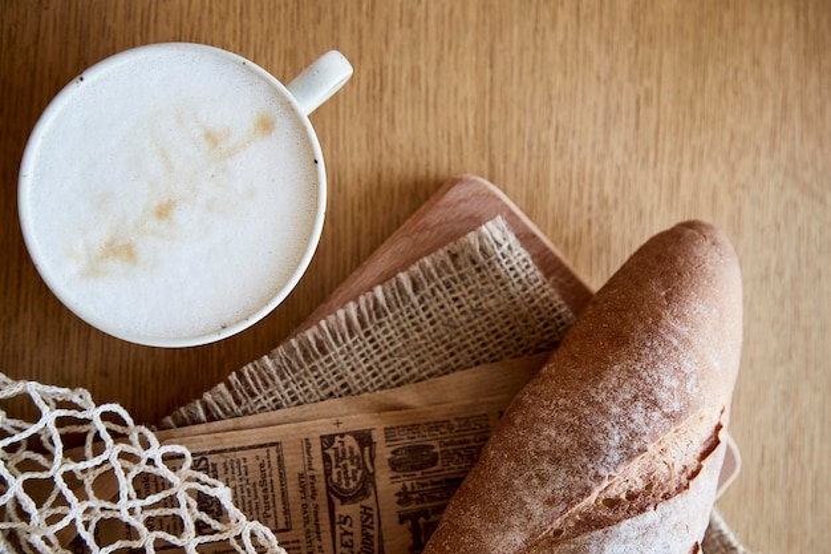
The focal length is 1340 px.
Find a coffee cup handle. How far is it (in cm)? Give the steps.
Location: (320, 80)
Endpoints: (298, 101), (345, 57)
Apparent size = sqrt((345 - 298)**2 + (101 - 57)**2) = 64 px
Physical size ~ 2.1 cm
Depth = focal length * physical size / apparent size = 1340 * 2.1 / 64 = 44.0 cm
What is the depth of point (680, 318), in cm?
46.7
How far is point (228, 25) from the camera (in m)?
0.50
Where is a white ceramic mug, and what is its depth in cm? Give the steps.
Location: (178, 191)
Endpoints: (45, 282), (351, 67)
Apparent size = sqrt((351 - 45)**2 + (282 - 67)**2) = 374 px
Physical size ~ 12.2 cm
Depth = focal length * physical size / apparent size = 1340 * 12.2 / 374 = 43.7 cm
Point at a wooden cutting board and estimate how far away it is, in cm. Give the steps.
Location: (455, 223)
Endpoints: (404, 223), (738, 451)
Apparent size = sqrt((738 - 404)**2 + (451 - 223)**2) = 404 px
Physical size ~ 15.2 cm
Depth = focal length * physical size / apparent size = 1340 * 15.2 / 404 = 50.4 cm
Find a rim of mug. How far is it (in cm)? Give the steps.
Location: (65, 290)
Endpoints: (23, 152), (315, 247)
Apparent size = sqrt((315 - 23)**2 + (247 - 152)**2) = 307 px
Physical size ~ 9.9 cm
Depth = focal length * physical size / apparent size = 1340 * 9.9 / 307 = 43.2 cm
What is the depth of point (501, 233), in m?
0.50
